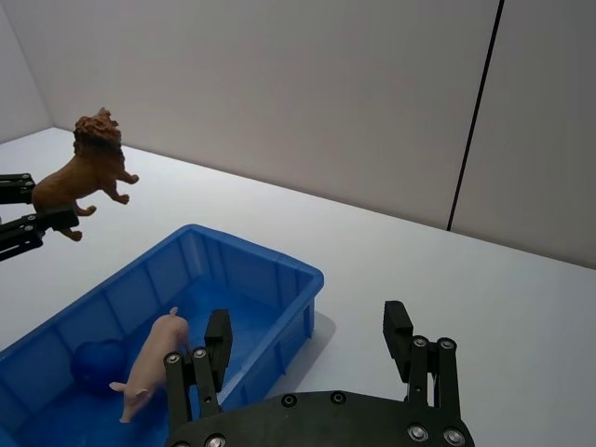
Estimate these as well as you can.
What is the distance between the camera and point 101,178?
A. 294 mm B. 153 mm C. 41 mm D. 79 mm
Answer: A. 294 mm
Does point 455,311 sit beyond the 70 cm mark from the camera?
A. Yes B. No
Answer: B. No
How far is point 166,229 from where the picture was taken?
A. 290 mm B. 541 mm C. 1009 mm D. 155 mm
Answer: B. 541 mm
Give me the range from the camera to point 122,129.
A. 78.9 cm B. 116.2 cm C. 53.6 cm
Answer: A. 78.9 cm
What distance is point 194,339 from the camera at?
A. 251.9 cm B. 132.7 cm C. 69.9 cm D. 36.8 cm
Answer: D. 36.8 cm
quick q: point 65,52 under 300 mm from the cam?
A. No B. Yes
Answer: A. No
